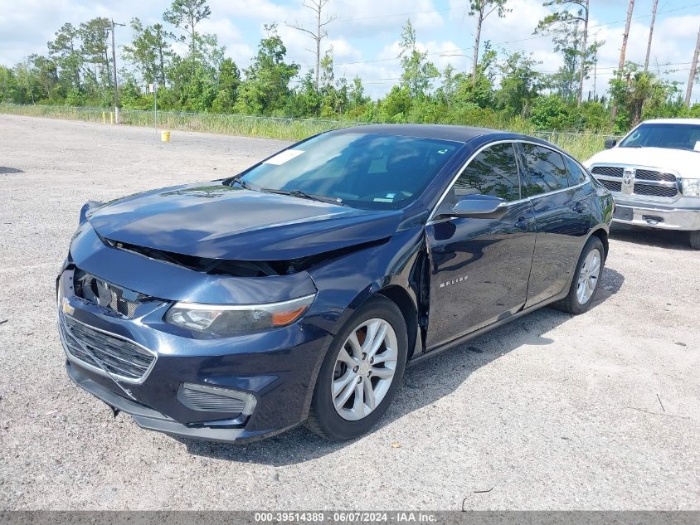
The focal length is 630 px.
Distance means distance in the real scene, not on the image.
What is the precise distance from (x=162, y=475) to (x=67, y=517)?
0.45 m

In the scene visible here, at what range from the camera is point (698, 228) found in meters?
8.82

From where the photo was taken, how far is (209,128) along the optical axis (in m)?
41.7

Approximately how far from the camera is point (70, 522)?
262cm

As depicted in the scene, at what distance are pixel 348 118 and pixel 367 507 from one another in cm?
4448

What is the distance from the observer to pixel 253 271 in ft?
9.52

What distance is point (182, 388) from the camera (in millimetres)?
2773

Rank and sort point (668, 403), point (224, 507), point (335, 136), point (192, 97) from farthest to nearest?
1. point (192, 97)
2. point (335, 136)
3. point (668, 403)
4. point (224, 507)

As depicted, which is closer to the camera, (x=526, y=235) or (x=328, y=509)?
(x=328, y=509)

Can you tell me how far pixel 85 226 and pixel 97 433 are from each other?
1.14 meters

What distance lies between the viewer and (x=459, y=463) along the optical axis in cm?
324

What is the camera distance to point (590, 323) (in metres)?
5.65

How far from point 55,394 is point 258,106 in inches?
2061

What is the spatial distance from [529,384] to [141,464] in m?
2.55

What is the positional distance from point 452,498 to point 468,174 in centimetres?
211

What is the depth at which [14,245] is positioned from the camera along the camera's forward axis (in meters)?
7.13

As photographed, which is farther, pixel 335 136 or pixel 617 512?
pixel 335 136

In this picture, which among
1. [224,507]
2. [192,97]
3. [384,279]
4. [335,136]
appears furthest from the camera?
[192,97]

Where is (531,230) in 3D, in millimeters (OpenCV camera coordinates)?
(1356, -242, 4677)

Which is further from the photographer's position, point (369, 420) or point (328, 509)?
point (369, 420)

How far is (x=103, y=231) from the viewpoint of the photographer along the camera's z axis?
3249 mm

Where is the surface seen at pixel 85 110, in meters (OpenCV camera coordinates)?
(-25.26, -14.47, 59.58)

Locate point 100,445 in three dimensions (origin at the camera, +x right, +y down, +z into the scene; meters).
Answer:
(-1.27, 0.93, 3.18)
